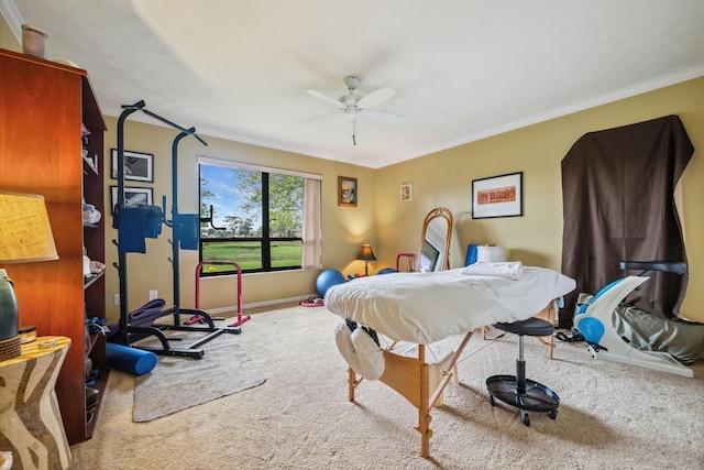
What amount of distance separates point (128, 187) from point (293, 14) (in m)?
2.75

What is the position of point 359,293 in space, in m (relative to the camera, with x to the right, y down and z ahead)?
(0.04, 0.31, 1.56)

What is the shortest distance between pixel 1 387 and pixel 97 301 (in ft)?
4.42

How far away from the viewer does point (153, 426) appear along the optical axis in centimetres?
160

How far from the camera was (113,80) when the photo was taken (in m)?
2.55

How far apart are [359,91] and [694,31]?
2389mm

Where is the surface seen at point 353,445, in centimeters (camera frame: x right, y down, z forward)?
(1, 105, 145)

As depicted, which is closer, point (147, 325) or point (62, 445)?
point (62, 445)

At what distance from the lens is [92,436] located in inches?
59.3

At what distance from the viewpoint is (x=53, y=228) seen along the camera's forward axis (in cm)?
138

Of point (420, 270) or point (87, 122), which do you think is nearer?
point (87, 122)

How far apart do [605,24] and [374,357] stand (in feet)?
8.41

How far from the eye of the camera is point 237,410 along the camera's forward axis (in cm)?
175

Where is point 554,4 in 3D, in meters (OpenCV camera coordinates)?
(1.21, -1.37, 1.72)

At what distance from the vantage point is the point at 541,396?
1797 millimetres

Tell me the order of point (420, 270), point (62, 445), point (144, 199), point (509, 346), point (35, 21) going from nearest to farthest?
point (62, 445) → point (35, 21) → point (509, 346) → point (144, 199) → point (420, 270)

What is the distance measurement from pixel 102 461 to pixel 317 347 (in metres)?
1.62

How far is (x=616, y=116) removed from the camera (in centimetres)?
287

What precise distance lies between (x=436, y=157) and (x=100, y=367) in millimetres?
4558

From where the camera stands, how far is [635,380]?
205 centimetres

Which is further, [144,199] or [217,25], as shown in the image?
[144,199]

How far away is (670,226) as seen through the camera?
8.36ft

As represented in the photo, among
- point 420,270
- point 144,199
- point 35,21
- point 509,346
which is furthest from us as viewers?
point 420,270
